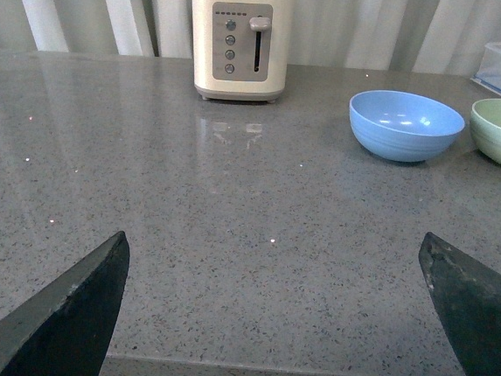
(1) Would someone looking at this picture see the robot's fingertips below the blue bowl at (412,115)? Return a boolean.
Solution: True.
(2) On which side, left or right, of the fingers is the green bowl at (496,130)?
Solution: I'm going with right.
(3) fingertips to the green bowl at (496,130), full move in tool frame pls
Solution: It's 0.293 m to the right, 0.092 m down and 0.296 m forward in the gripper's frame.
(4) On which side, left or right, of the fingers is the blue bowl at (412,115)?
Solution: I'm going with right.
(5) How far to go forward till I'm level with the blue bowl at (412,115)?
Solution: 0.371 m more.
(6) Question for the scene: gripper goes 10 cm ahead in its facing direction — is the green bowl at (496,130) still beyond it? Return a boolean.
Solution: True
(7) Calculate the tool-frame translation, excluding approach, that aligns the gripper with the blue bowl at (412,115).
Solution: To line the gripper up with the blue bowl at (412,115) in its own frame, it should move 0.229 m to the right and 0.102 m down.
